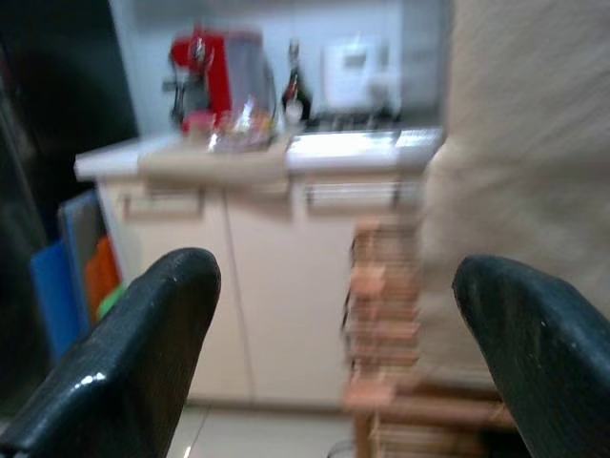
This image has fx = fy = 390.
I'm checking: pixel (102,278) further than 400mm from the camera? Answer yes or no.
Yes.
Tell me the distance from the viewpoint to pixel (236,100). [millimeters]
Roughly 1104mm.
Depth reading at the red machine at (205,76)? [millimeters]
Roughly 1085mm.
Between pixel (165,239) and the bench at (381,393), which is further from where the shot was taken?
Pixel (165,239).
